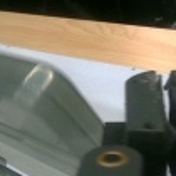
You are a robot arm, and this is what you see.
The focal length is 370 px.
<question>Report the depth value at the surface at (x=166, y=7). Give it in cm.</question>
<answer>About 157.8cm</answer>
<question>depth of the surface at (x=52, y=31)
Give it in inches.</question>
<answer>About 21.2in</answer>
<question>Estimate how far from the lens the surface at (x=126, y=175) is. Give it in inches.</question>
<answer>About 2.7in</answer>
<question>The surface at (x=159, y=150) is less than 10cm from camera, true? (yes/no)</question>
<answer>Yes</answer>
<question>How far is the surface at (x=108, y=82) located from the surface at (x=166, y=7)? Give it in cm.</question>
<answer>About 130.1cm</answer>
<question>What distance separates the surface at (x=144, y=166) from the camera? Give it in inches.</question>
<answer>About 3.1in</answer>
